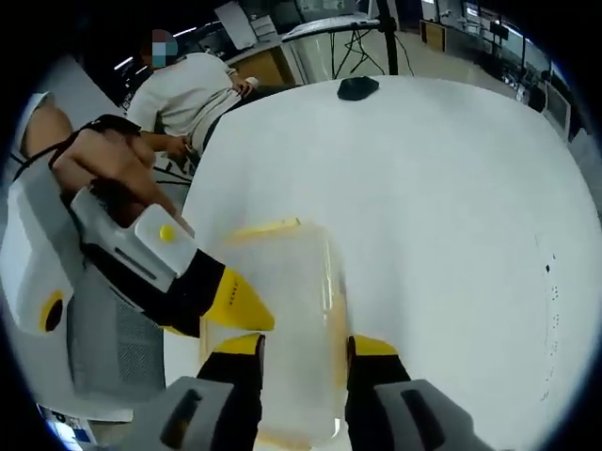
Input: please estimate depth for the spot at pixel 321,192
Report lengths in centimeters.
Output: Estimated at 24.5 centimeters.
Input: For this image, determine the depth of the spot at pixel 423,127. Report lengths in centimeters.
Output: It's 24.3 centimeters away.
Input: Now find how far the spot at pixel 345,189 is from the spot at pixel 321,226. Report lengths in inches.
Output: Close to 2.3 inches.
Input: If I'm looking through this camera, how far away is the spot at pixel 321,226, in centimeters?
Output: Estimated at 22.6 centimeters.
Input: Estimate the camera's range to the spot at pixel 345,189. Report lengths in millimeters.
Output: 237 millimeters or so.
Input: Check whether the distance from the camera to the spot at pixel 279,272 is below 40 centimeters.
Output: yes
